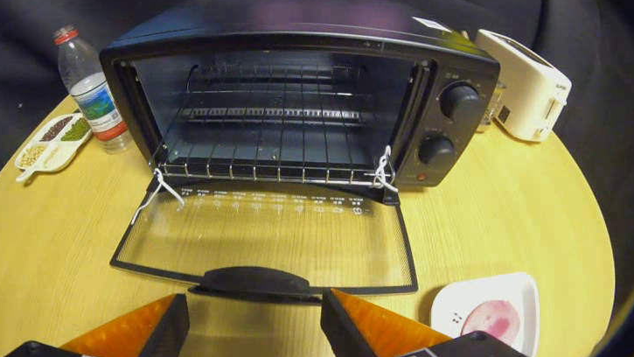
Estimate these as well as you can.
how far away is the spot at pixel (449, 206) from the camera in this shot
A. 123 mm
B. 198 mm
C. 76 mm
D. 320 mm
D.
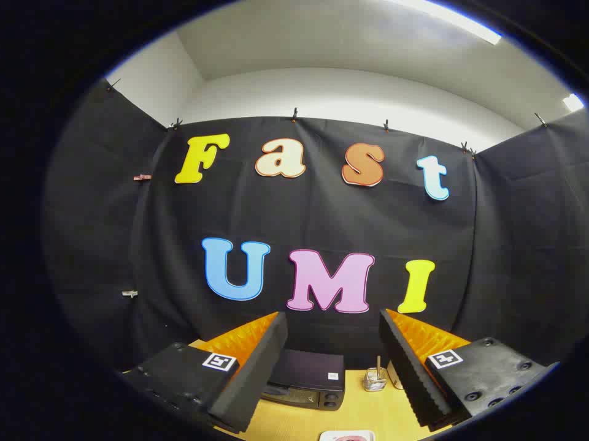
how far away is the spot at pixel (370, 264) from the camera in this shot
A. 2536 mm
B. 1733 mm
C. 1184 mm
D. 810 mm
D.
